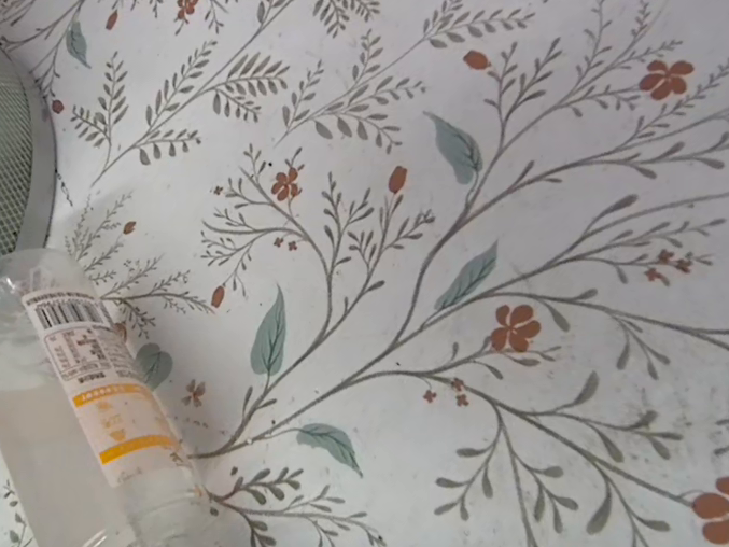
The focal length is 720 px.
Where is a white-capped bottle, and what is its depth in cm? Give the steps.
Position in the image: (111, 490)
Edges: (17, 492), (168, 418)
Apparent size = √((168 - 17)² + (492 - 418)²) = 168 px
Real size ≈ 5.6 cm
Distance from the camera = focal length · real size / apparent size = 720 · 5.6 / 168 = 24.0 cm
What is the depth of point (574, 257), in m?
0.23
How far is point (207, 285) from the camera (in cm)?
30.2
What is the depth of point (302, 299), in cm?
27.8
